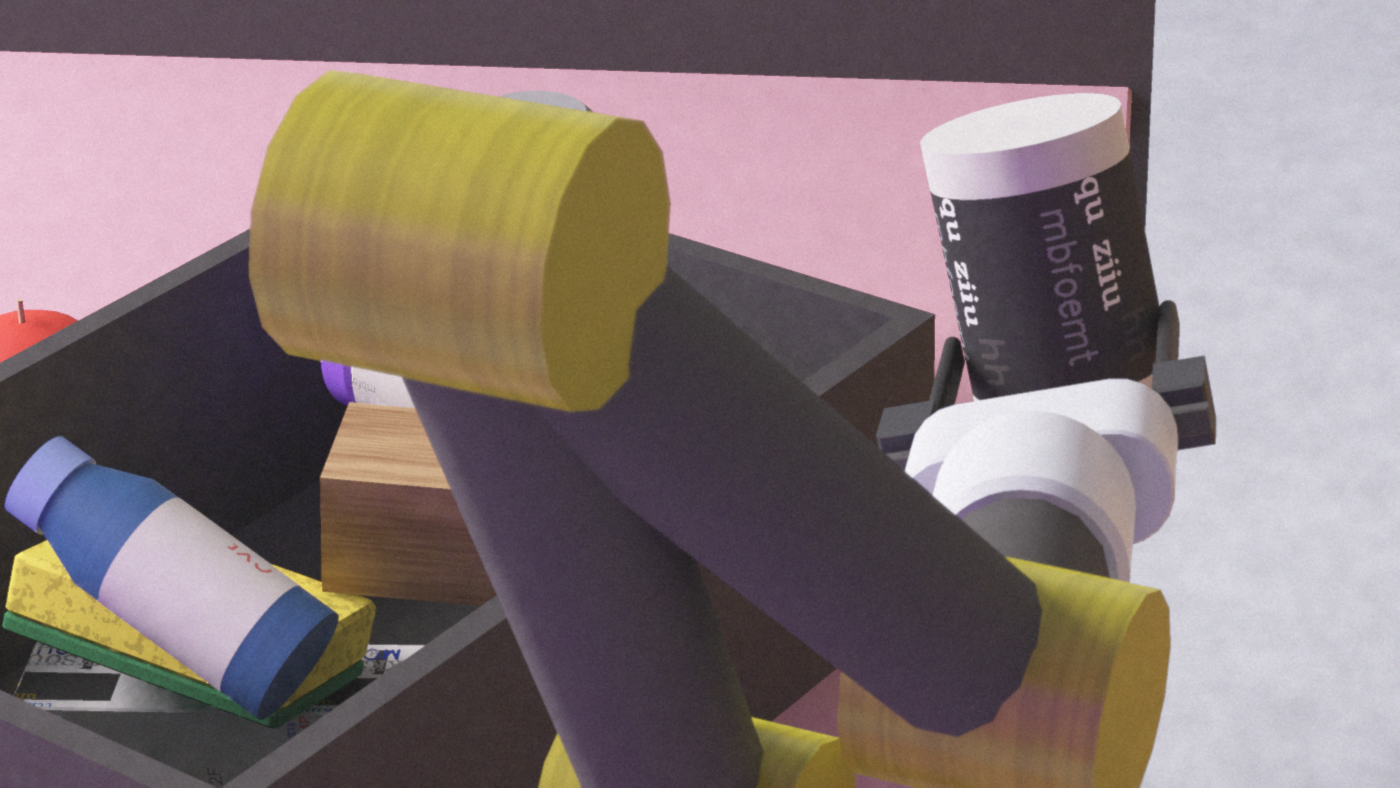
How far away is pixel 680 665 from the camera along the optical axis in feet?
2.62

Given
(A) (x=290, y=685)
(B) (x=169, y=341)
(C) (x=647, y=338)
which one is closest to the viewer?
(C) (x=647, y=338)

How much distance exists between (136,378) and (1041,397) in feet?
1.38

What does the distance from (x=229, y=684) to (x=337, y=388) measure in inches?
8.29

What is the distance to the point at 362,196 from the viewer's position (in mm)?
677

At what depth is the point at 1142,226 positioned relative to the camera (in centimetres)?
110.1

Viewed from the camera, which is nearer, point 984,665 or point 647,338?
point 647,338

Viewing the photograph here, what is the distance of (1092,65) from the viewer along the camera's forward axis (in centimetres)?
172.3

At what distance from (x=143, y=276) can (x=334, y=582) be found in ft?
1.39

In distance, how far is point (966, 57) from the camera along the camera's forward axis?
173.0cm

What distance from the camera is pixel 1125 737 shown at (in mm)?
832

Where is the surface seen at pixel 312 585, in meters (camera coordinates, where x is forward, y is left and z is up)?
(1.187, 0.134, -0.066)

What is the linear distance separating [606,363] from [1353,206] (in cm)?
256.9

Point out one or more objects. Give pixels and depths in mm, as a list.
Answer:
- bottle [1044,244]: 1079 mm

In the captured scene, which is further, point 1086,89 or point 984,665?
point 1086,89

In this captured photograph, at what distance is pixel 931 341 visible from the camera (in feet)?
4.13

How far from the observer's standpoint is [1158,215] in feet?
10.42

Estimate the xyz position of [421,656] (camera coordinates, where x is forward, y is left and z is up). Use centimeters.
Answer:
(106.3, 8.6, -8.1)
